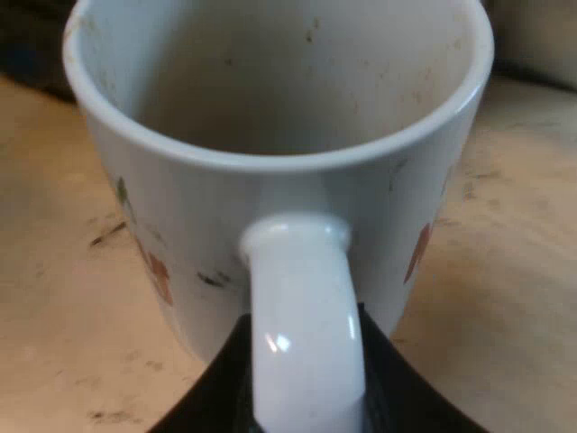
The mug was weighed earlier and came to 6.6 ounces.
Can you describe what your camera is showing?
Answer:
A close-up from above of a white mug with its handle towards me, with coloured marks on its sides and dark specks inside, and the dark tips of my gripper near the handle.
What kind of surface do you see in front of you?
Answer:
It's a pale, wood-like surface with dark marks on it.
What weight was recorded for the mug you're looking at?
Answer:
The mug's recorded weight is 6.6 ounces.
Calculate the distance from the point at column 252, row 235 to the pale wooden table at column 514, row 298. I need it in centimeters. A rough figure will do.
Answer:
24 cm.
